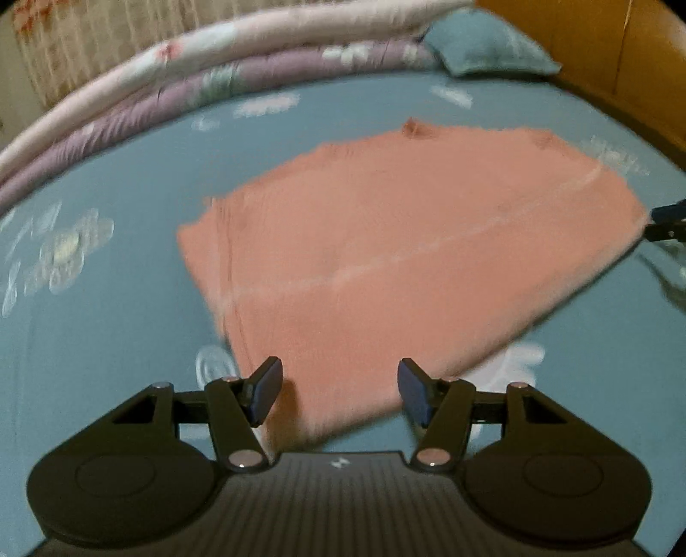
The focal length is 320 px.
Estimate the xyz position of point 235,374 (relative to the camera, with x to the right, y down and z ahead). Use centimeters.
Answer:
(-6.6, 5.5, 19.1)

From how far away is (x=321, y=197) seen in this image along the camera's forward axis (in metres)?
0.291

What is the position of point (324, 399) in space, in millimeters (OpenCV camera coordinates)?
(-7, 56, 153)

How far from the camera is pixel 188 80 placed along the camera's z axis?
0.573 meters

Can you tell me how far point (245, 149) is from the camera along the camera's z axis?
417mm

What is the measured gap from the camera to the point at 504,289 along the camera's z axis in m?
0.200

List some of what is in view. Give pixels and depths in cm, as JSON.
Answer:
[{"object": "blue flowered bed", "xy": [129, 343], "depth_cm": 21.2}]

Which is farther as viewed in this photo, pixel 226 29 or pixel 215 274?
pixel 226 29

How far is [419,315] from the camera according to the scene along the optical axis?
19.0cm

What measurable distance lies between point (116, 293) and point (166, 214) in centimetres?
11.8

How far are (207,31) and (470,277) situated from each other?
0.785 meters

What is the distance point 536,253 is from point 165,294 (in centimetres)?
30.7

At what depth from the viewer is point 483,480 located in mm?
51

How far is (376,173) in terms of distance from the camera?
316 mm

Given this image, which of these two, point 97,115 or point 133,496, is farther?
point 97,115

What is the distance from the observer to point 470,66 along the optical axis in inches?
24.02

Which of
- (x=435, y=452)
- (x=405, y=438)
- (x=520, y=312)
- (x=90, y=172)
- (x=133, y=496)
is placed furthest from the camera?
(x=90, y=172)

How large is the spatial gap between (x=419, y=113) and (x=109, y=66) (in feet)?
6.997
